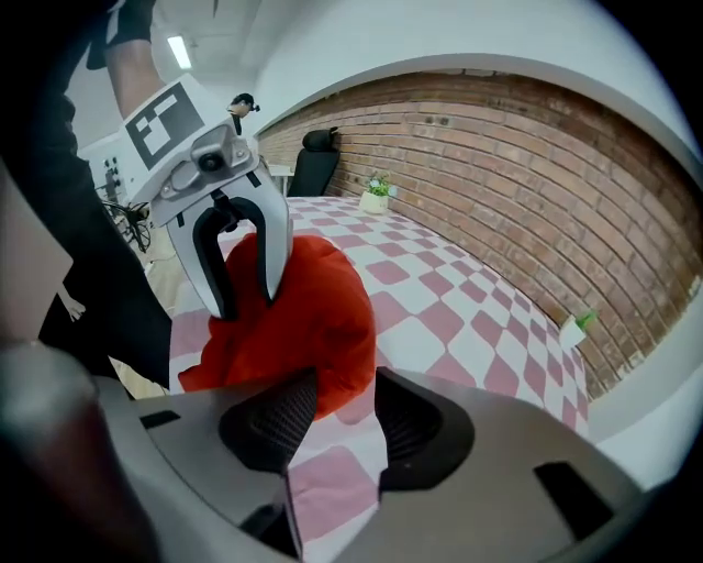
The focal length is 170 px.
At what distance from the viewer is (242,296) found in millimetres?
131

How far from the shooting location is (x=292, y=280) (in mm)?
130

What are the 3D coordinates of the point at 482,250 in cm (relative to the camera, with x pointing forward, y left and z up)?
(49.2, -48.7, 13.5)

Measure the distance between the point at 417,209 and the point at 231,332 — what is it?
77.7cm

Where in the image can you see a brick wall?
(528, 177)

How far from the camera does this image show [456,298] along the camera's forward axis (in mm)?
305

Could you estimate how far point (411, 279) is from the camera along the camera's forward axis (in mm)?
326

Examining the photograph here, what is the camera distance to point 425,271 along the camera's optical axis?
1.196 ft

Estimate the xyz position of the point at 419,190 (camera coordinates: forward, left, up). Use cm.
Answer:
(62.6, -31.1, 41.9)

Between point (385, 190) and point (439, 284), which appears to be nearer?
point (439, 284)

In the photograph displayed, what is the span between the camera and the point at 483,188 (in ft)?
1.39

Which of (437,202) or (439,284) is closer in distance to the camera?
(439,284)

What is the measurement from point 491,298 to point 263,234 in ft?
1.57

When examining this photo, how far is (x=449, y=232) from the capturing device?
0.58 meters

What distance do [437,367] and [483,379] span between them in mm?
79

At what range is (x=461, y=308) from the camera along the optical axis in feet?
0.93

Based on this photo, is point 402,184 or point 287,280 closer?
point 287,280

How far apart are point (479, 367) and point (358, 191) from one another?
3.334 ft
